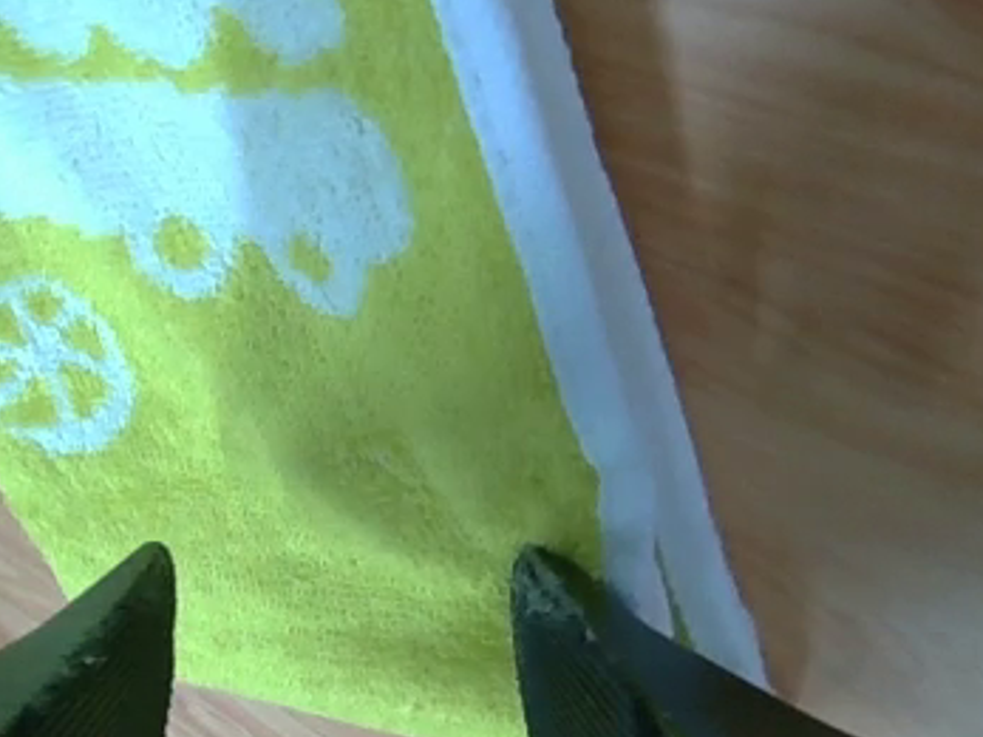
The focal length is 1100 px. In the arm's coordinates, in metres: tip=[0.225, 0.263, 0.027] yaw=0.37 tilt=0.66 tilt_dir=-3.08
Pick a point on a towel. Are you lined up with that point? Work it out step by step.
Towel: at (162, 52)
Going straight down, the gripper lands at: (375, 546)
Gap right in the image: about -0.029 m
Gap up in the image: about 0.063 m
Image right, in the arm's axes = (cos(yaw), sin(yaw)) = (cos(0.37), sin(0.37)) = (0.932, 0.362)
Image up, in the arm's axes = (-sin(yaw), cos(yaw)) = (-0.362, 0.932)
Move = gap right * image right + gap up * image up = -0.029 * (0.932, 0.362) + 0.063 * (-0.362, 0.932) = (-0.050, 0.048) m
Goal = tip + move = (0.225, 0.263) + (-0.050, 0.048) = (0.175, 0.311) m
Distance to move = sqrt((-0.050)^2 + 0.048^2) = 0.069 m
Lined up (within 0.02 m)? 0.069 >= 0.02, so no
